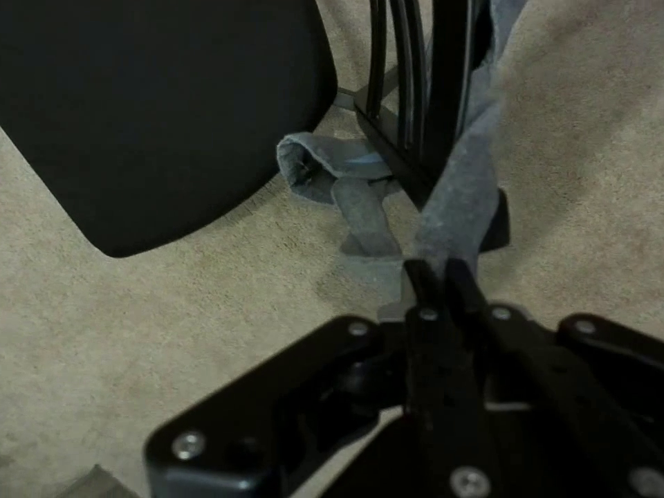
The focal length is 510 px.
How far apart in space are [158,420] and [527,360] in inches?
62.05

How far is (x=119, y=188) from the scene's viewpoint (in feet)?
2.221

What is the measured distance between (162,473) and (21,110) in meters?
0.699

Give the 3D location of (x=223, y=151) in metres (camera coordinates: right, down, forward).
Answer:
(-0.137, -0.123, 0.643)

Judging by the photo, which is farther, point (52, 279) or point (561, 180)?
point (52, 279)

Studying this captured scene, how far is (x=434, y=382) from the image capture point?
94 millimetres

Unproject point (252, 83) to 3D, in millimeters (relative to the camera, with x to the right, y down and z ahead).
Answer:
(-93, -196, 603)

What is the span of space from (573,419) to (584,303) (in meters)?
1.238

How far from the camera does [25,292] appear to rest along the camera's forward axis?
137.2cm

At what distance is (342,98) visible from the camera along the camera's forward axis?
26.03 inches

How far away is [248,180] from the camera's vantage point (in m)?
0.667

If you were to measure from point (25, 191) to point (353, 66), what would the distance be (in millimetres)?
847

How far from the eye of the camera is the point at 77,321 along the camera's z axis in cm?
139.1

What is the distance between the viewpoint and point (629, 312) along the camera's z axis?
1.173 meters

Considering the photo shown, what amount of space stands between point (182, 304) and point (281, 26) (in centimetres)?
91.1

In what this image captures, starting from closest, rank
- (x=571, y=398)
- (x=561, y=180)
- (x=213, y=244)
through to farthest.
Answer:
(x=571, y=398)
(x=561, y=180)
(x=213, y=244)

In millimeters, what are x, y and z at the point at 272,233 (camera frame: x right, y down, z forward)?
(-142, -37, 1211)

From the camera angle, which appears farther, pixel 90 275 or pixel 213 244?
pixel 90 275

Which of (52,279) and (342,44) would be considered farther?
(52,279)

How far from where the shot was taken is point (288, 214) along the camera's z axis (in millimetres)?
1186

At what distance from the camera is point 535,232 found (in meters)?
1.135

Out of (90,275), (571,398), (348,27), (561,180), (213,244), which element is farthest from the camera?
(90,275)

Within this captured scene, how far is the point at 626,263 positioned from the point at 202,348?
3.519 feet
